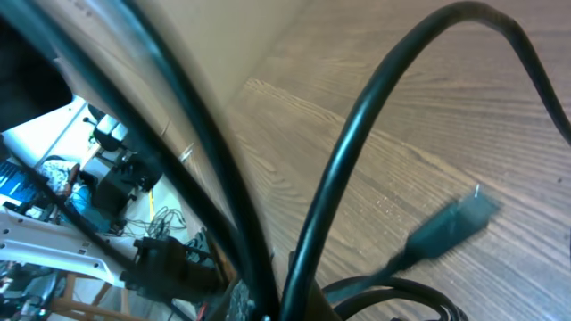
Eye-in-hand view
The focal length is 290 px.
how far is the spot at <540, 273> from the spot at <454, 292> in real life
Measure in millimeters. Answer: 73 mm.
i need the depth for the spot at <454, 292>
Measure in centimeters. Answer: 28.9 cm.
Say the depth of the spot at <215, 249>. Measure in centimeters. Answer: 56.5 cm.
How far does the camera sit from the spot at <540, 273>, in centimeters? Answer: 25.6 cm.
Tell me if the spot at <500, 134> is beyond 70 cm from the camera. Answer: Nope.
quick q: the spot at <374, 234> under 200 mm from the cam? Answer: Nope.
